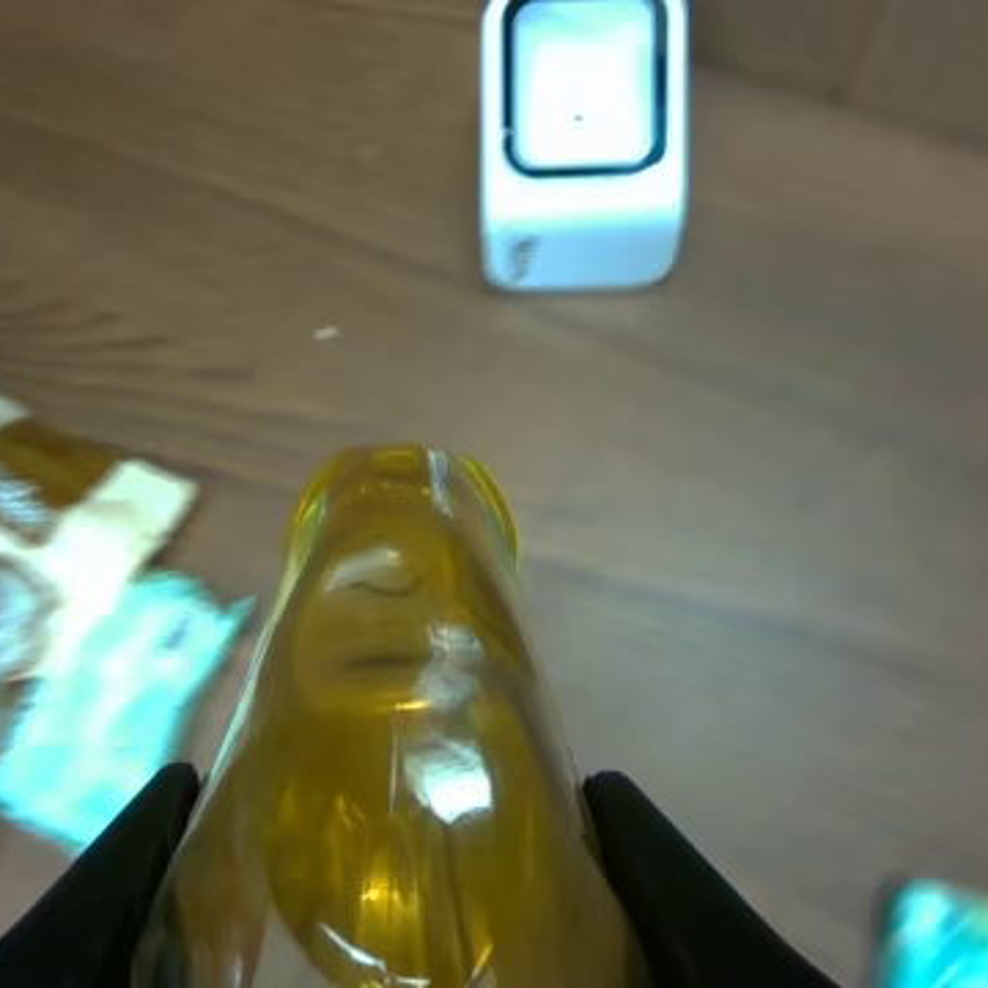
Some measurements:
Question: Explaining to a person looking back at the camera: is the teal packet near (105, 717) on their left or right relative to the bottle near (385, 865)?
Answer: Right

Question: If I crop a thin strip at a time from the left side, which of the teal packet near (105, 717) or the bottle near (385, 865) stays in the picture longer?
Answer: The bottle

Question: If the bottle near (385, 865) and the teal packet near (105, 717) were towed in a line straight toward the camera, would the bottle near (385, 865) be in front?
Answer: Yes

Question: With depth measured from the camera, does `depth(the teal packet near (105, 717)) < depth(the bottle near (385, 865))` hold?
Answer: No

